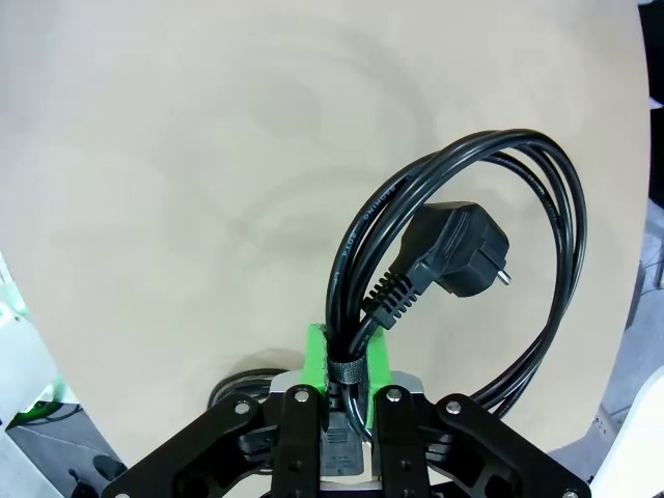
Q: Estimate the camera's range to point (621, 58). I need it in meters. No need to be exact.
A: 0.20 m
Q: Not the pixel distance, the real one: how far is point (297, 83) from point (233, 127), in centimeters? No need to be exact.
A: 5 cm
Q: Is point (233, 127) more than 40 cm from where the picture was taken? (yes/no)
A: no
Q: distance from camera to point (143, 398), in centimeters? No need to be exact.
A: 32 cm
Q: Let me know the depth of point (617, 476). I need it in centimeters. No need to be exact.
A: 46 cm
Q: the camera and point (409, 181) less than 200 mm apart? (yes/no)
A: yes
